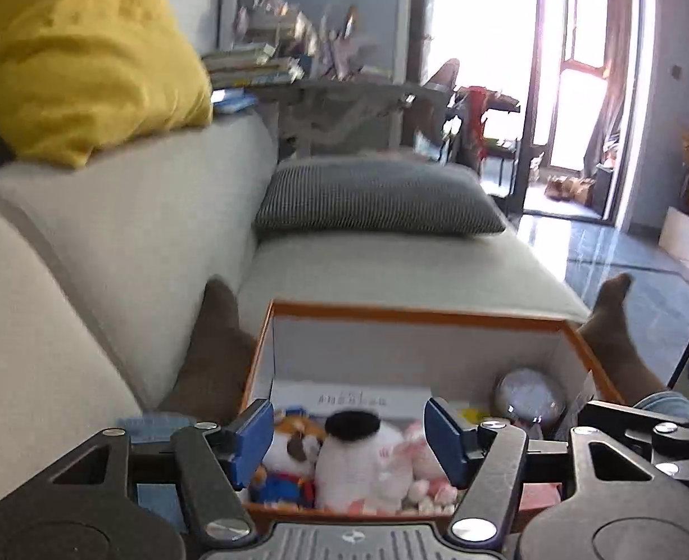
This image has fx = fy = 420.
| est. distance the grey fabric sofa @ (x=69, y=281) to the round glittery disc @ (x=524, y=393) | 389 millimetres |
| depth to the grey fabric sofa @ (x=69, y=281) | 286 millimetres |
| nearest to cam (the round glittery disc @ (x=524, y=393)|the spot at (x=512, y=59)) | The round glittery disc @ (x=524, y=393) |
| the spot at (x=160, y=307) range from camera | 396 millimetres |
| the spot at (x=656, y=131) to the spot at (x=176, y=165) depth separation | 1397 millimetres |
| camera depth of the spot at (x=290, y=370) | 363 millimetres |
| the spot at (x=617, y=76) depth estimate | 2476 millimetres |
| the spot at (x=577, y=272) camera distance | 1748 millimetres |
